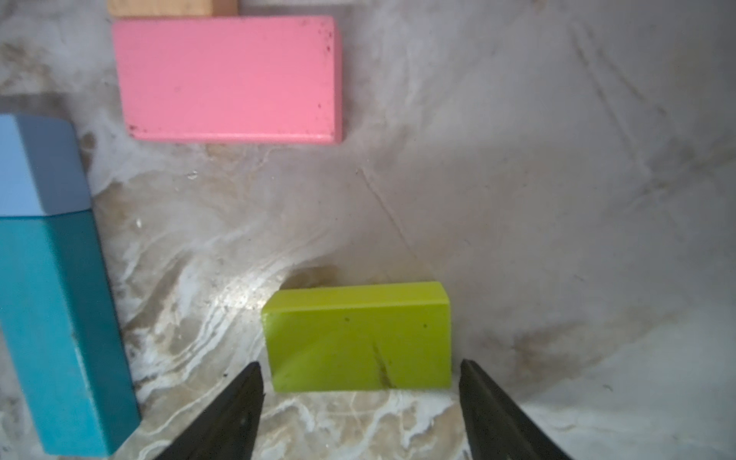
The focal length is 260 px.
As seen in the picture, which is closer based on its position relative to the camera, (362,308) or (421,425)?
(362,308)

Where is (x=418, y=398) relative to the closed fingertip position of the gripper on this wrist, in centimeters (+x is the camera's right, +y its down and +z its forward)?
(2.2, 1.3, 0.8)

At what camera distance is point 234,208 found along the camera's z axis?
0.301ft

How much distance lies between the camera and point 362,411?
10.6 centimetres

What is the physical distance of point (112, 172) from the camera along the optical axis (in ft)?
0.30

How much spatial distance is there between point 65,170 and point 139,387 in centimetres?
8.6

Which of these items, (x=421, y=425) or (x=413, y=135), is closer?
(x=413, y=135)

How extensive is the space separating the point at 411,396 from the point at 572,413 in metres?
0.06

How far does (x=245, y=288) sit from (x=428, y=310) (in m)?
0.07

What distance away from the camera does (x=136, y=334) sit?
0.11 meters

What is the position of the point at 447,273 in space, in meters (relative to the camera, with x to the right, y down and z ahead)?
(0.030, 0.015, 0.092)

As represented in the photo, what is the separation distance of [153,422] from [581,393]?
179 mm

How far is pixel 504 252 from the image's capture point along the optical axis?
8.9 centimetres

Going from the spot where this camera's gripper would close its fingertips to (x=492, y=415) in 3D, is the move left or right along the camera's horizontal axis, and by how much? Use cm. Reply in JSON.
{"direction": "right", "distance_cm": 3.6}

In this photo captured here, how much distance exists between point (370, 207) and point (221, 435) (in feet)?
0.24

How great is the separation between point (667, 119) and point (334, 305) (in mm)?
114

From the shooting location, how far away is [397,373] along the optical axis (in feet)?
0.28

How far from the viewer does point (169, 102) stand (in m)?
0.07

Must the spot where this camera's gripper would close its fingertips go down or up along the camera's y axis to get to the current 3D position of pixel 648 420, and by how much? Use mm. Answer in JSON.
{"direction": "down", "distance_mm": 18}

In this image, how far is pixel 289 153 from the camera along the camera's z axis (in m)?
0.09

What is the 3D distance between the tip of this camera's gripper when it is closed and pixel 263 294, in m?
0.05

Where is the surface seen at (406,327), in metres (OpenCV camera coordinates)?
(0.014, 0.029, 0.081)

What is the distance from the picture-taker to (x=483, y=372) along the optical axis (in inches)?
3.37

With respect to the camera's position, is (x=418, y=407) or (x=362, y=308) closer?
(x=362, y=308)

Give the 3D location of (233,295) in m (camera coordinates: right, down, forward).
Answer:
(-0.049, 0.024, 0.099)
